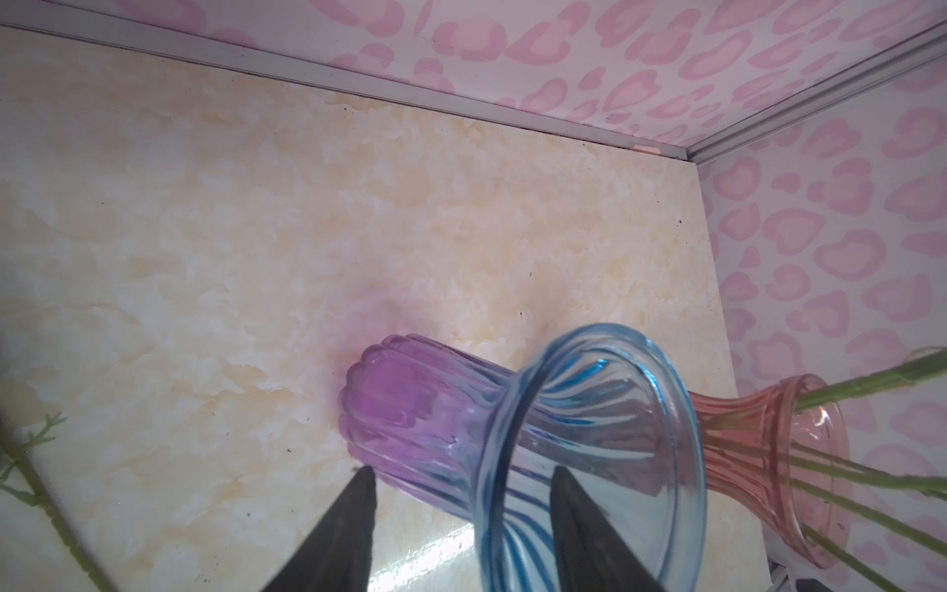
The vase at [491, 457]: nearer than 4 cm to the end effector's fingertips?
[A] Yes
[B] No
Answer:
A
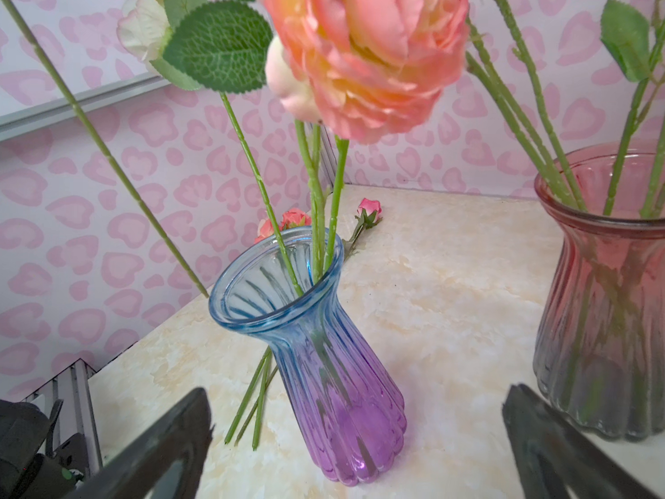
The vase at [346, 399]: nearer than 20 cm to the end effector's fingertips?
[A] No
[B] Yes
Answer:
B
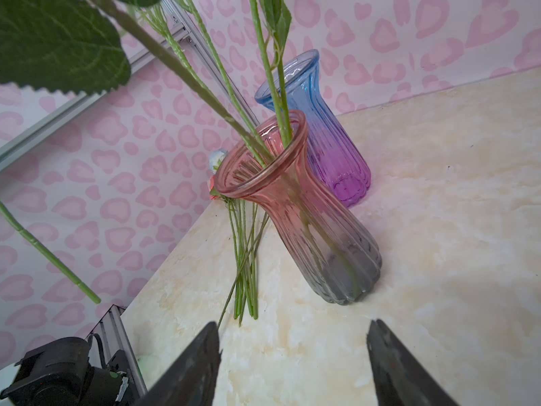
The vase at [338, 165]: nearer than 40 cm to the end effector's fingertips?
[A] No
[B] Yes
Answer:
B
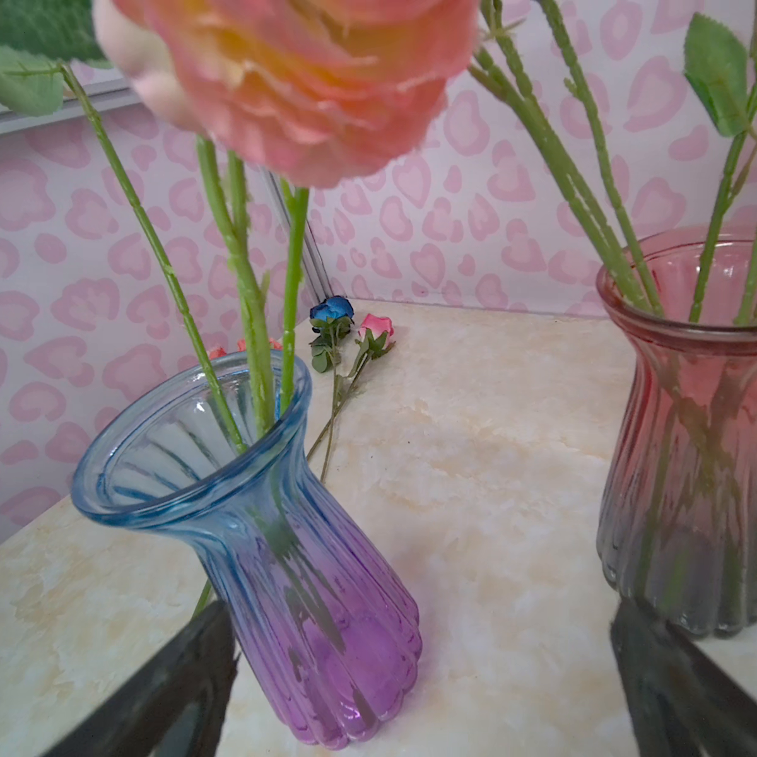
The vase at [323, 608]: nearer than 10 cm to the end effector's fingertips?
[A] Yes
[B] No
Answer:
B
